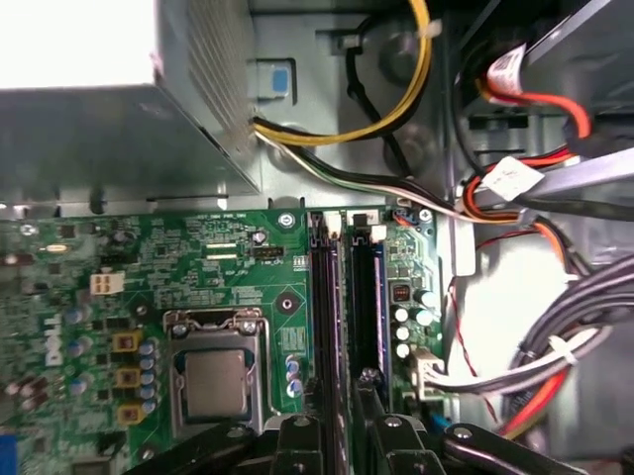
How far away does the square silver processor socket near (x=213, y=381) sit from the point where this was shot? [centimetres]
19.7 cm
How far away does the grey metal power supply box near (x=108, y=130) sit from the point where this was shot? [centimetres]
8.6 cm
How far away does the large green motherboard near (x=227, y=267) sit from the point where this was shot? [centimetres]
20.4 cm
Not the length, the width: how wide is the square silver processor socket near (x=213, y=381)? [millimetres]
31 mm
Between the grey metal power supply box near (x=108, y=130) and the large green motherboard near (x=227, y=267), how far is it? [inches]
4.9 in
